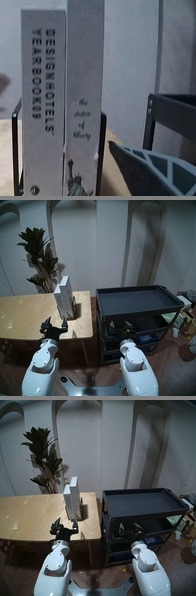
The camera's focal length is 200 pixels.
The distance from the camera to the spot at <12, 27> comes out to 5 feet.
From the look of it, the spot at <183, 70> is 6 feet from the camera.
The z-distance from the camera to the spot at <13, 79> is 5 feet.
